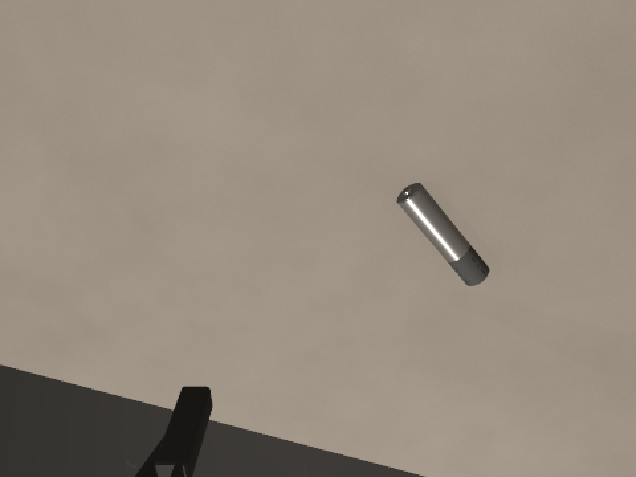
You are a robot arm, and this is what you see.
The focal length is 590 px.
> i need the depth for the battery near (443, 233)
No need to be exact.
21 centimetres.
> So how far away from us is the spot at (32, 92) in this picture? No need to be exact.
About 20 centimetres.
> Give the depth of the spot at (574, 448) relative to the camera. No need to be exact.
It's about 27 centimetres away.
